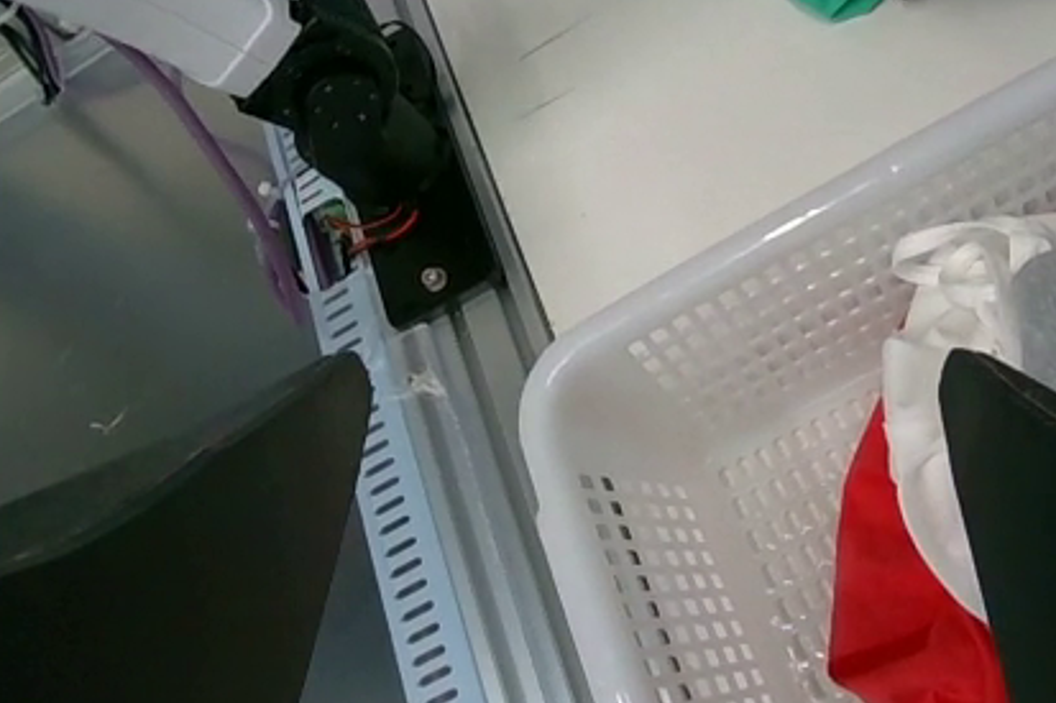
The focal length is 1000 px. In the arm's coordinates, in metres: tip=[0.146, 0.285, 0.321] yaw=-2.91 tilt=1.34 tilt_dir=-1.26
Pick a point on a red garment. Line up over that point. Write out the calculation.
Red garment: at (916, 655)
Going straight down, the gripper lands at: (893, 598)
Offset right in the picture: about 0.008 m
Offset up in the picture: about -0.021 m
Picture right, in the arm's axes = (cos(yaw), sin(yaw)) = (cos(-2.91), sin(-2.91)) = (-0.973, -0.230)
Picture up, in the arm's axes = (-sin(yaw), cos(yaw)) = (0.230, -0.973)
Move = offset right * picture right + offset up * picture up = 0.008 * (-0.973, -0.230) + (-0.021) * (0.230, -0.973) = (-0.013, 0.019) m
New position = tip + move = (0.146, 0.285) + (-0.013, 0.019) = (0.133, 0.304) m
Distance to move = sqrt((-0.013)^2 + 0.019^2) = 0.023 m
Lined up to begin with (within 0.02 m)? 0.023 >= 0.02, so no
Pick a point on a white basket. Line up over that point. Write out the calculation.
White basket: at (689, 420)
Going straight down, the gripper lands at: (893, 598)
Offset right in the picture: about -0.080 m
Offset up in the picture: about 0.078 m
Picture right, in the arm's axes = (cos(yaw), sin(yaw)) = (cos(-2.91), sin(-2.91)) = (-0.973, -0.230)
Picture up, in the arm's axes = (-sin(yaw), cos(yaw)) = (0.230, -0.973)
Move = offset right * picture right + offset up * picture up = -0.080 * (-0.973, -0.230) + 0.078 * (0.230, -0.973) = (0.096, -0.057) m
New position = tip + move = (0.146, 0.285) + (0.096, -0.057) = (0.242, 0.228) m
Distance to move = sqrt(0.096^2 + (-0.057)^2) = 0.112 m
Lined up to begin with (within 0.02 m)? 0.112 >= 0.02, so no
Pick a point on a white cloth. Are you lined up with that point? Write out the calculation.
White cloth: at (960, 267)
Going straight down, the gripper lands at: (893, 598)
Offset right in the picture: about 0.044 m
Offset up in the picture: about 0.111 m
Picture right, in the arm's axes = (cos(yaw), sin(yaw)) = (cos(-2.91), sin(-2.91)) = (-0.973, -0.230)
Picture up, in the arm's axes = (-sin(yaw), cos(yaw)) = (0.230, -0.973)
Move = offset right * picture right + offset up * picture up = 0.044 * (-0.973, -0.230) + 0.111 * (0.230, -0.973) = (-0.017, -0.118) m
New position = tip + move = (0.146, 0.285) + (-0.017, -0.118) = (0.129, 0.167) m
Distance to move = sqrt((-0.017)^2 + (-0.118)^2) = 0.119 m
Lined up (within 0.02 m)? 0.119 >= 0.02, so no
